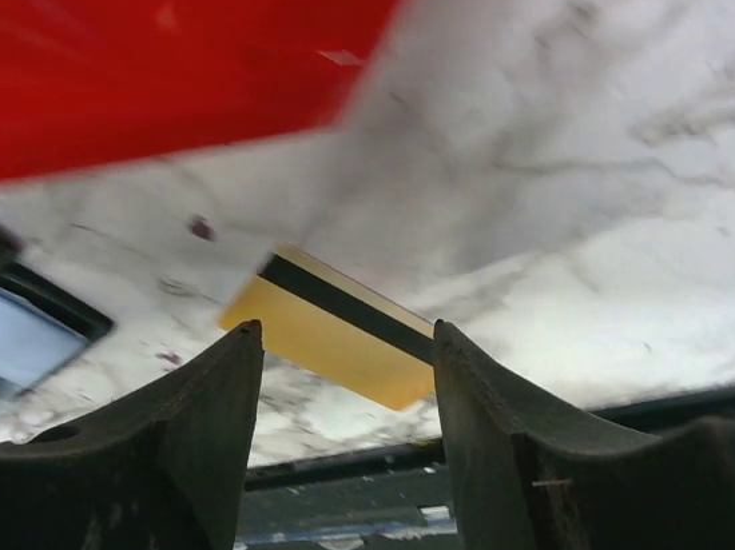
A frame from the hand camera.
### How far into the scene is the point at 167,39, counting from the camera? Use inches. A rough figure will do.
The point at 167,39 sits about 4 in away.

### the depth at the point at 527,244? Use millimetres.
Around 149 mm.

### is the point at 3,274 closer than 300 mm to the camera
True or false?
true

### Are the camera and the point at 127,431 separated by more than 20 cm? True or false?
false

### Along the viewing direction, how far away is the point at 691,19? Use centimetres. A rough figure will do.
Roughly 10 cm.

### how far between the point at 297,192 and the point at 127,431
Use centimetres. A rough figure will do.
8 cm or so.

